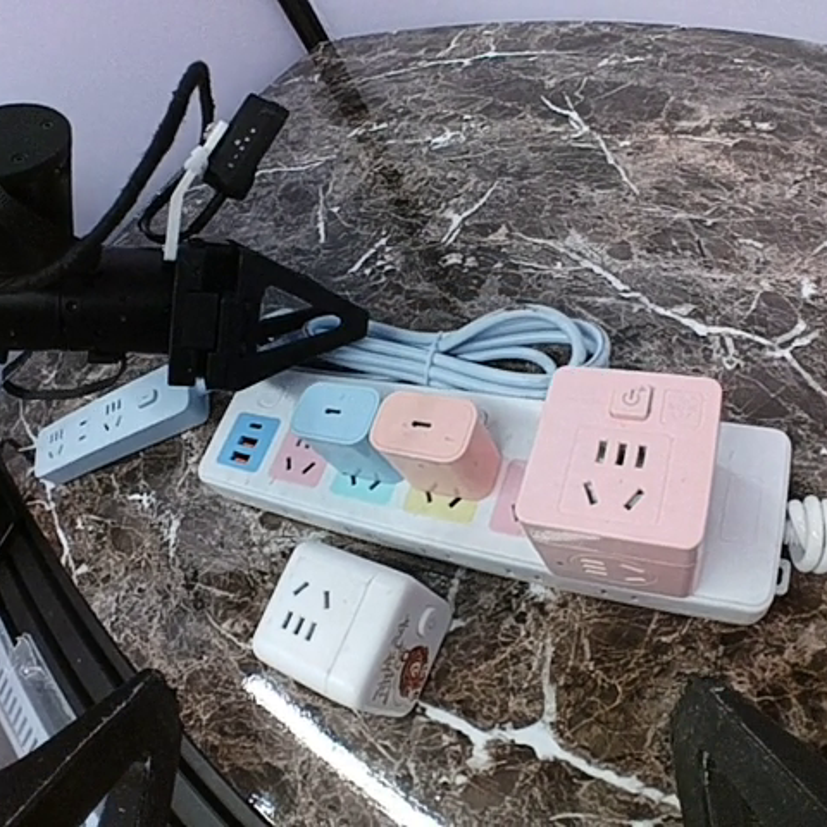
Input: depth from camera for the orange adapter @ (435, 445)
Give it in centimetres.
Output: 22.0
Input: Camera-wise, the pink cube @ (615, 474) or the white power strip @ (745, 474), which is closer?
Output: pink cube
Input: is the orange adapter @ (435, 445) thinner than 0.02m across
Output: no
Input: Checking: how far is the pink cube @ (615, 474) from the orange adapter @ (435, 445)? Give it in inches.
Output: 2.9
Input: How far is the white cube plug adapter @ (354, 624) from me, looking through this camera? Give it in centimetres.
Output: 21.1
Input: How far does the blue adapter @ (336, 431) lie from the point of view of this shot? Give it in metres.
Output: 0.239
